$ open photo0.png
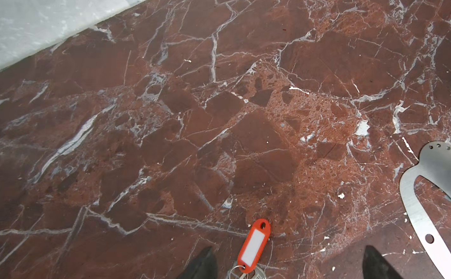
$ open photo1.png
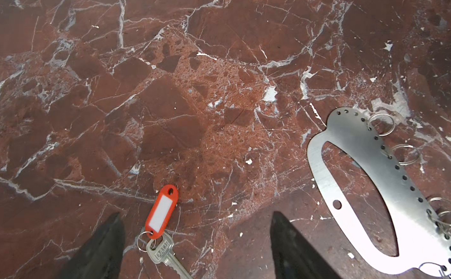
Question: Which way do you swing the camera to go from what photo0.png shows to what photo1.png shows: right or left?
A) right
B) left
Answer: A) right

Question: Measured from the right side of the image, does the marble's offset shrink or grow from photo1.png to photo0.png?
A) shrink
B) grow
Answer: A) shrink

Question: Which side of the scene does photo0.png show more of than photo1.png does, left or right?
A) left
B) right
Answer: A) left

